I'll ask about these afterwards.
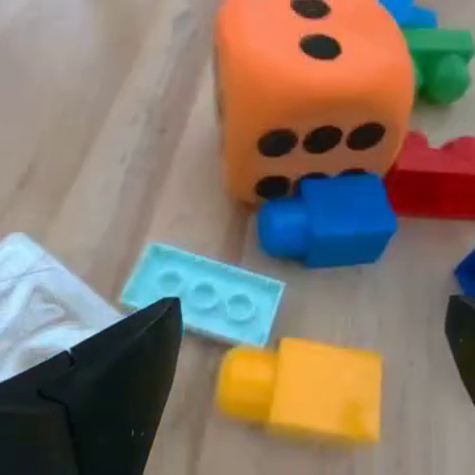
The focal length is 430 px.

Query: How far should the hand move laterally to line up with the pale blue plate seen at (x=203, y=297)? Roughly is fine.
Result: To be in line with the pale blue plate seen at (x=203, y=297), the fingertips should slide 4 cm left.
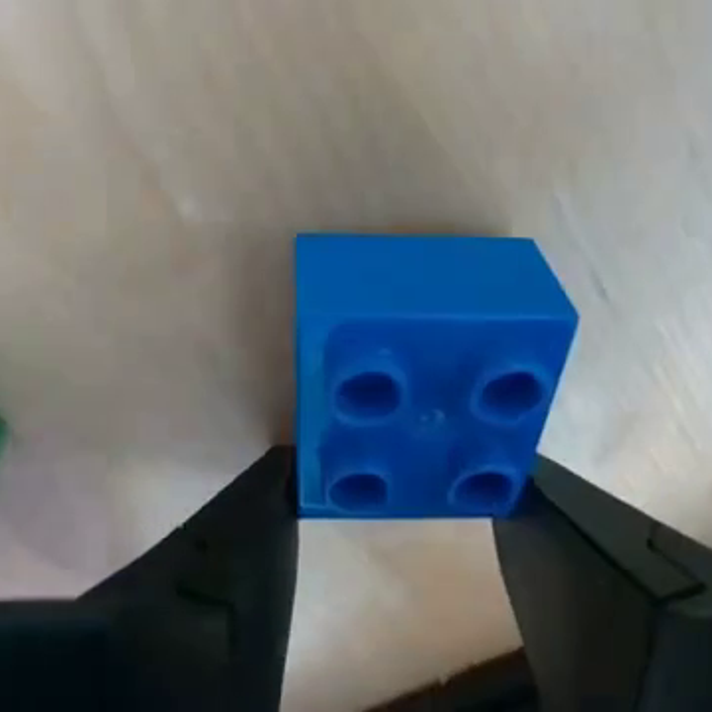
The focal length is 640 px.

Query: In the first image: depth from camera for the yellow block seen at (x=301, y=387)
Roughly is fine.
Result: In camera coordinates, the yellow block seen at (x=301, y=387) has a depth of 15 cm.
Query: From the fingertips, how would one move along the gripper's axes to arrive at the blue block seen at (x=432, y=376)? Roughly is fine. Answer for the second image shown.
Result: Your fingertips get to the blue block seen at (x=432, y=376) if you move the hand 0 cm right, 3 cm up and 3 cm back.
